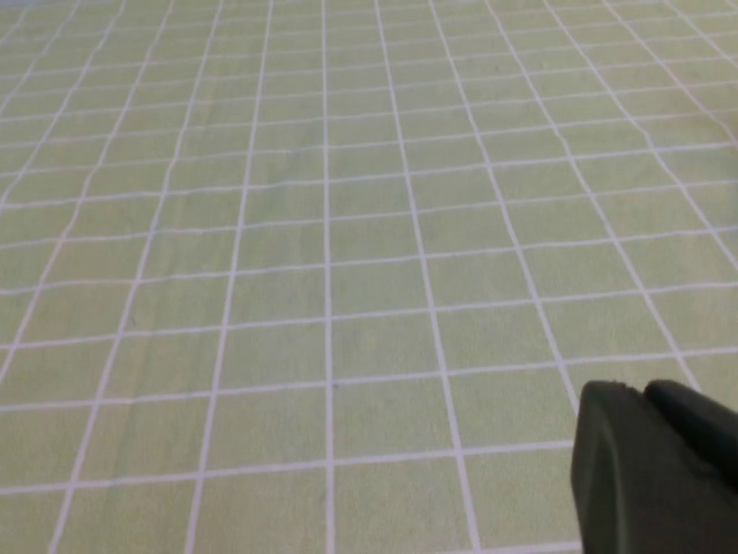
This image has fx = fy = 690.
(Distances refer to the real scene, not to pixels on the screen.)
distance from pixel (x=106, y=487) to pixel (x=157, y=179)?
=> 22.8 cm
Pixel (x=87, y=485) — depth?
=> 27.1 cm
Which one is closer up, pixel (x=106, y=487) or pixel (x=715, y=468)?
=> pixel (x=715, y=468)
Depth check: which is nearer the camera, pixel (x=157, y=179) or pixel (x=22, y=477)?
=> pixel (x=22, y=477)
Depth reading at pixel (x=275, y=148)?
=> 46.4 cm
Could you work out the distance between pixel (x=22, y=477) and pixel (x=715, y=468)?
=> 27.1 cm
